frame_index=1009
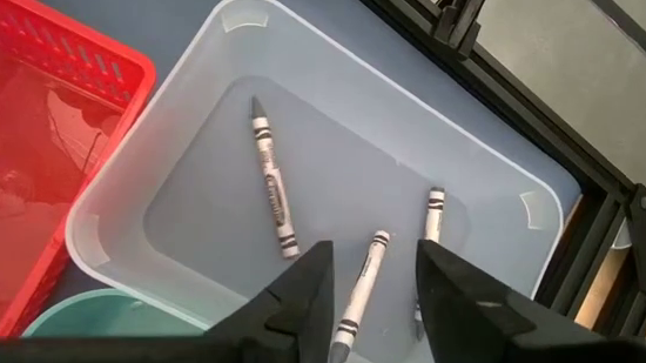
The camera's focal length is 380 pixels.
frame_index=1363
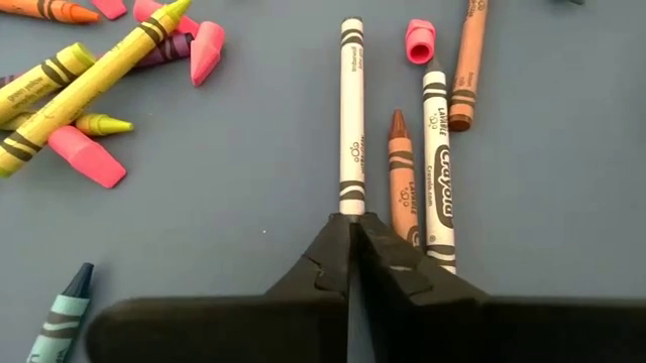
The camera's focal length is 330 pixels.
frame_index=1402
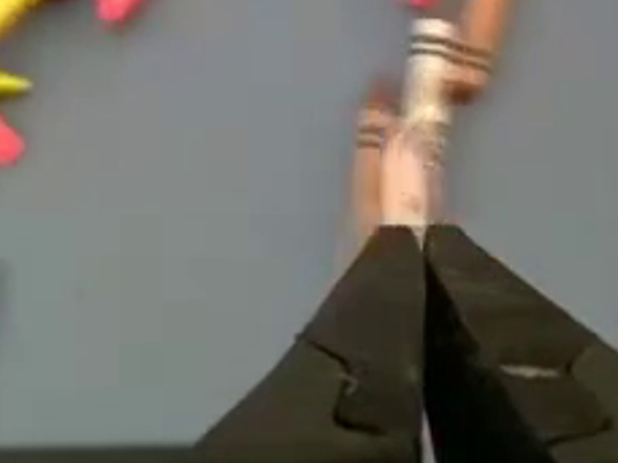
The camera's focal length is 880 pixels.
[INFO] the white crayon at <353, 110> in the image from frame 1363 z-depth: 117 millimetres
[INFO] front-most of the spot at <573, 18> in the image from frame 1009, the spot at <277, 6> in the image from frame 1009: the spot at <277, 6> in the image from frame 1009
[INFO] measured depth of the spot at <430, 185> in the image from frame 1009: 229 millimetres
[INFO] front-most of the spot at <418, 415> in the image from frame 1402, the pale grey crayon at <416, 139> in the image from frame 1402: the spot at <418, 415> in the image from frame 1402
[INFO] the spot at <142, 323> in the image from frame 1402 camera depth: 227 millimetres
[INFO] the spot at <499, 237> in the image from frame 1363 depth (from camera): 110 millimetres
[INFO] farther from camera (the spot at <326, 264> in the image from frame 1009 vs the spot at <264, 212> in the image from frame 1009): the spot at <264, 212> in the image from frame 1009
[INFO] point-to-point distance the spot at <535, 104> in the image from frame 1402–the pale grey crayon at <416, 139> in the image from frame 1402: 37 millimetres
